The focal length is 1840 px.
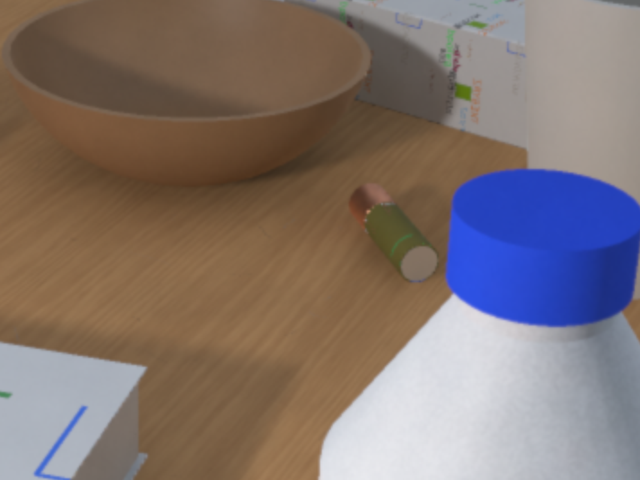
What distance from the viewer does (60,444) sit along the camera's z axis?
1.519 feet

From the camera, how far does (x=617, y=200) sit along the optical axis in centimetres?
29.4

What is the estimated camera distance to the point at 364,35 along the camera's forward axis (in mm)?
743

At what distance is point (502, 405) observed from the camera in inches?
11.25

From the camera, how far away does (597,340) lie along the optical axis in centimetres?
28.9

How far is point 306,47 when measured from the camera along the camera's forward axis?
0.726 metres

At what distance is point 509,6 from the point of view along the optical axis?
0.740m

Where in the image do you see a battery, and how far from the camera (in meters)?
(394, 232), 0.618 meters

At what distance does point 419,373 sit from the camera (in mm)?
296
